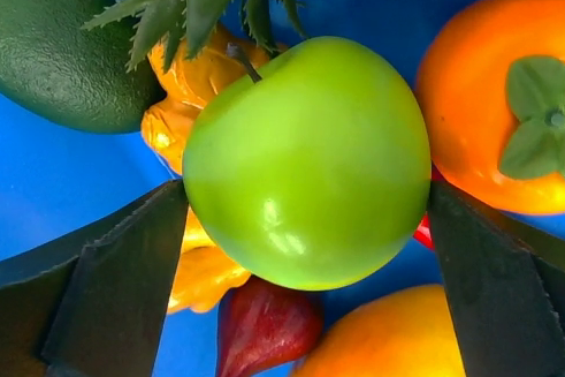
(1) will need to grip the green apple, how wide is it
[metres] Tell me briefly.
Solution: 0.075 m wide.
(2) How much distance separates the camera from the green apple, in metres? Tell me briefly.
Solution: Depth: 0.121 m.
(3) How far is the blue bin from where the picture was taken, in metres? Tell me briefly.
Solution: It's about 0.170 m away.
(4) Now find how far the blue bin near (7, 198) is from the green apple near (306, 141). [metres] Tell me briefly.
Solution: Around 0.127 m, point to point.
